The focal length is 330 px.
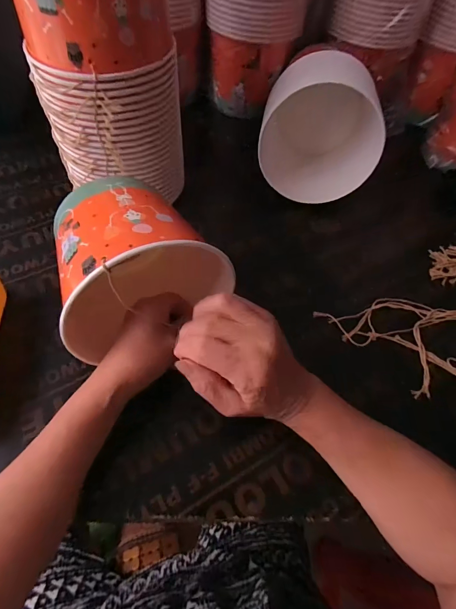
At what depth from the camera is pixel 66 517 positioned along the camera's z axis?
27.5 centimetres

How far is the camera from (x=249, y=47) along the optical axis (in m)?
0.548

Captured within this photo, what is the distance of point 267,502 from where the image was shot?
30.8 cm

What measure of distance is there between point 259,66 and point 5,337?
58.2 centimetres

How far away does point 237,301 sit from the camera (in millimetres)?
298

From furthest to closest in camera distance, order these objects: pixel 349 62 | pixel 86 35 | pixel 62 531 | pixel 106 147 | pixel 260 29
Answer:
pixel 260 29, pixel 349 62, pixel 106 147, pixel 86 35, pixel 62 531

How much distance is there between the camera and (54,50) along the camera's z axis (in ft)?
1.044

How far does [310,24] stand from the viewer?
55.9 centimetres

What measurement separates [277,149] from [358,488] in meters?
0.506

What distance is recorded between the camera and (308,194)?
507 mm

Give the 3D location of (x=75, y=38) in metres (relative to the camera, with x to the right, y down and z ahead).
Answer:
(-0.141, -0.246, 0.304)

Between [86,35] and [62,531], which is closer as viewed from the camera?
[62,531]

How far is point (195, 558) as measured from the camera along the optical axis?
46.9 centimetres

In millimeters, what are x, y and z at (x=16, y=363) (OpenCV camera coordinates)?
(-228, 64, 355)

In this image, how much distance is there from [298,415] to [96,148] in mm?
372

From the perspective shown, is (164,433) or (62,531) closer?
(62,531)

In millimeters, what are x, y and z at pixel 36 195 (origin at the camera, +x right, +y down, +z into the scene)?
(-291, -165, 499)

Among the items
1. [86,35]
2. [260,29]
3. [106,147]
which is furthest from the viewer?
[260,29]

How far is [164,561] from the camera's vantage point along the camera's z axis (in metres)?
0.479

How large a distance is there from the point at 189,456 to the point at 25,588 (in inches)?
5.91

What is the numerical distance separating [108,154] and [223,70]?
0.337m

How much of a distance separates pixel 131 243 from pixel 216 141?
55.3 cm

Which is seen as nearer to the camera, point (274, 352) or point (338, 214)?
point (274, 352)
